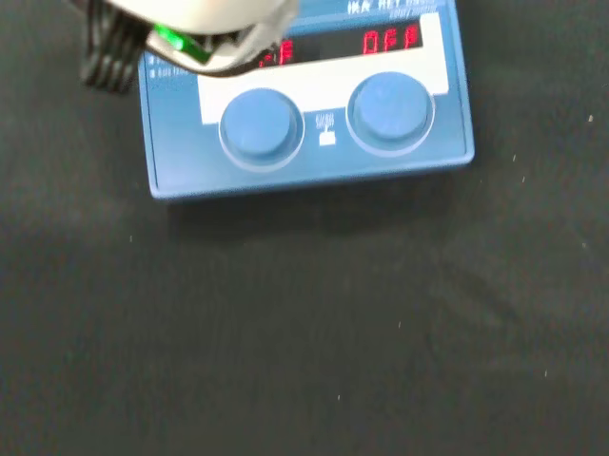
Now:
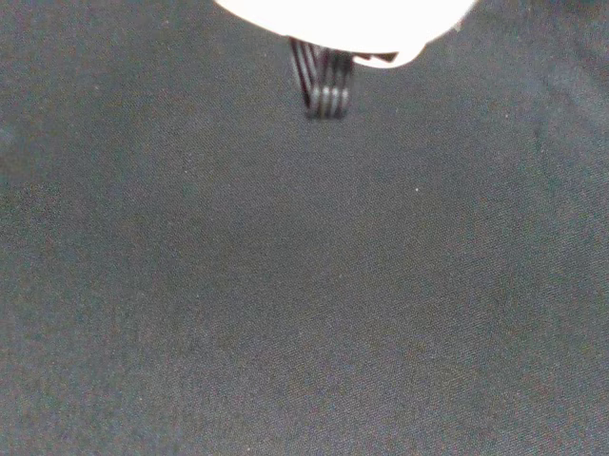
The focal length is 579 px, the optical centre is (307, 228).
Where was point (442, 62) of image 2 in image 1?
[338, 286]
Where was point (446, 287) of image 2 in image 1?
out of view
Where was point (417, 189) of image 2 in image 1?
[336, 394]
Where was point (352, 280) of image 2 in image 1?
out of view
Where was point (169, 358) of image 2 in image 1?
out of view
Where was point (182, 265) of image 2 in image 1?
out of view
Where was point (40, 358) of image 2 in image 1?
out of view
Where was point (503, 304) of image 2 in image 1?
out of view
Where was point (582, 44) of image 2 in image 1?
[444, 256]
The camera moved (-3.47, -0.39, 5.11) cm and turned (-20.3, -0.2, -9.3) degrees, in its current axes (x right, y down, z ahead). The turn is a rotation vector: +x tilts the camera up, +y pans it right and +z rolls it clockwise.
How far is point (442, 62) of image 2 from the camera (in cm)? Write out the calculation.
Same point in image 1: (338, 286)
Lens distortion: small
Corrected for the turn = (338, 286) rotated by (20.3, 0.2, 9.3) degrees = (348, 83)
Parallax in x = 348 - 442 = -94 px
Pixels from centre = 348 - 307 = 41 px
Depth = (focal length * move right - pixels from centre * move ahead) / parallax = (579 * (-3.47) - 41 * 5.11) / (-94) = (-2009.13 - 209.51) / (-94) = -2218.64 / (-94) = 23.6 cm
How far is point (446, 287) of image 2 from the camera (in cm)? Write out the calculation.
Same point in image 1: out of view, so can't triangulate
Depth ~ 23.3 cm
